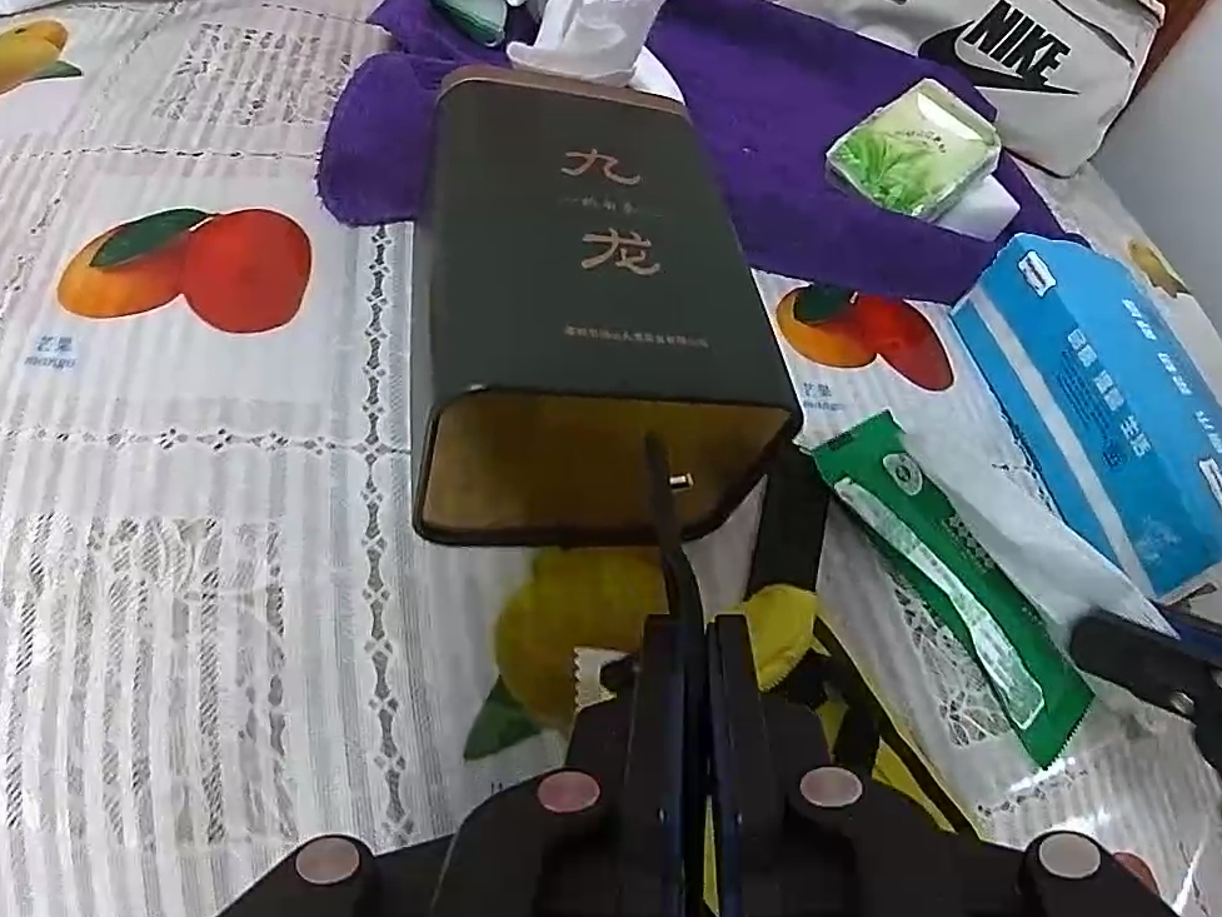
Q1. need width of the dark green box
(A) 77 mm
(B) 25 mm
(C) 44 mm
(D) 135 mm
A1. (A)

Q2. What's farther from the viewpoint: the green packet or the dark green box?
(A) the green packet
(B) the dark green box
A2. (A)

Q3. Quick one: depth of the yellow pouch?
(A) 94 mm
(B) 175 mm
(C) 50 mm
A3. (B)

